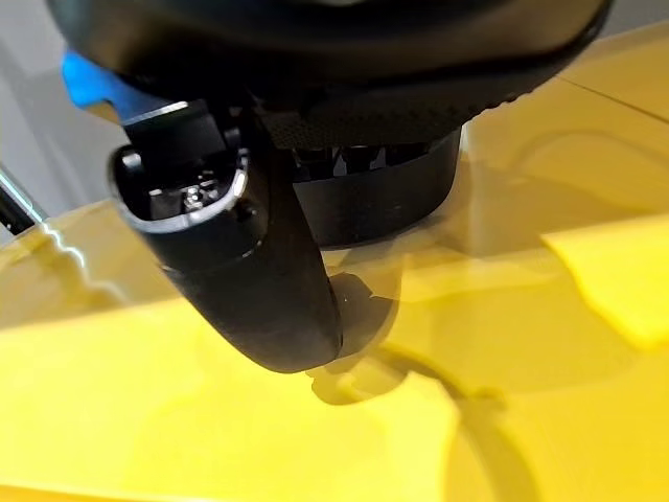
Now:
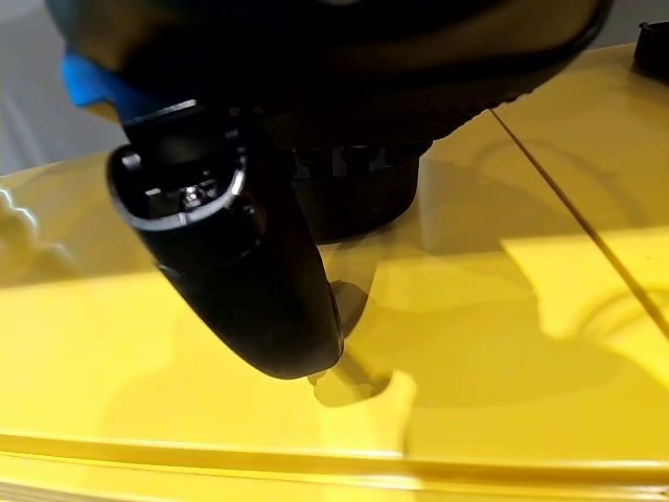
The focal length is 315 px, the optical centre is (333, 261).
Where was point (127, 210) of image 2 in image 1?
on the gripper
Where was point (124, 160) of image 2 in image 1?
on the gripper
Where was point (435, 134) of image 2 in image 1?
on the gripper
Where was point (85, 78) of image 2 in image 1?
on the gripper
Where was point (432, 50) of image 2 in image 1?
on the gripper
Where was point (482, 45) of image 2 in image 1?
on the gripper
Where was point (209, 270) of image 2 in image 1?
on the gripper
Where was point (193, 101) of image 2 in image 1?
on the gripper
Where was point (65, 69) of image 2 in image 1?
on the gripper
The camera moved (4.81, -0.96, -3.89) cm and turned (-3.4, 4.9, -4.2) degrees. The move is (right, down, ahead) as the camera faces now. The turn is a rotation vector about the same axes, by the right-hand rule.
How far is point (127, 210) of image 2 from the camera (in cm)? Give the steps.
In image 1: it moves with the camera, so can't triangulate
Depth ≈ 5.5 cm
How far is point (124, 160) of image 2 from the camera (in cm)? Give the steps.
In image 1: it moves with the camera, so can't triangulate
Depth ≈ 5.8 cm
